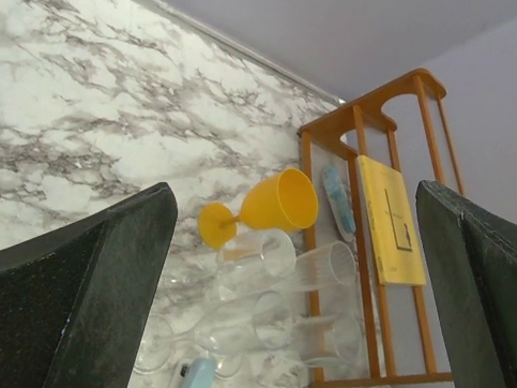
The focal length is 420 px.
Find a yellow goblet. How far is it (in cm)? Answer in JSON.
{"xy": [276, 210], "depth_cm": 53.4}
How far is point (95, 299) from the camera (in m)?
0.10
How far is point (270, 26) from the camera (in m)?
0.85
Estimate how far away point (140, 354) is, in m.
0.49
